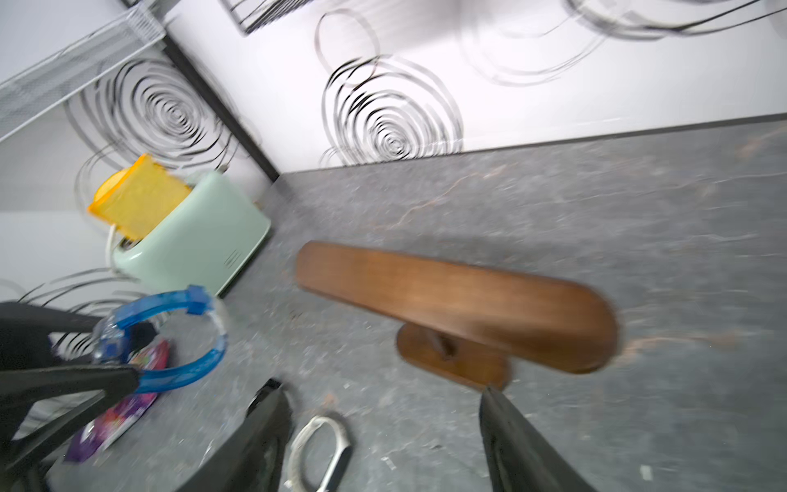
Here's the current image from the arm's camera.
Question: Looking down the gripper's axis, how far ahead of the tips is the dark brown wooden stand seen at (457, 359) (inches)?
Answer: 5.7 in.

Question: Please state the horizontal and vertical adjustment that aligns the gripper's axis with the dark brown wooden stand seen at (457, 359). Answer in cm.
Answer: Right 7.3 cm and down 14.0 cm.

